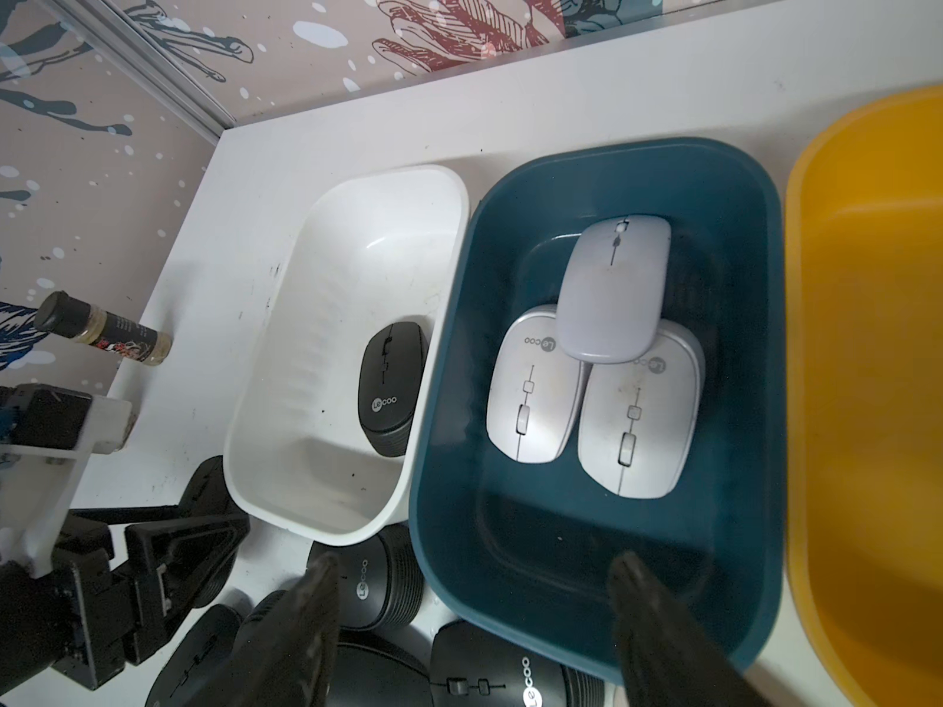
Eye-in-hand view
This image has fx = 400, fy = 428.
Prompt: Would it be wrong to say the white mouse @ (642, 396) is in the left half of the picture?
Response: Yes

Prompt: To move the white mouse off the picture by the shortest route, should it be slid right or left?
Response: Right

